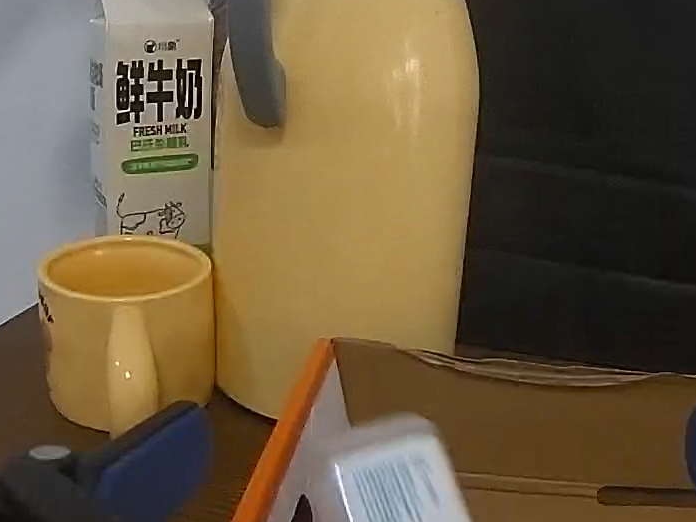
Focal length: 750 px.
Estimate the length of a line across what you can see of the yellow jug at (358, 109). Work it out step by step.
True size ≈ 13.0 cm
Opposite edges: (219, 104), (476, 114)
Size in the image = √((476 - 219)² + (114 - 104)²) = 257 px
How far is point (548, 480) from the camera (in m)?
0.339
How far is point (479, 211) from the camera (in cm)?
48.9
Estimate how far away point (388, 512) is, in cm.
21.4
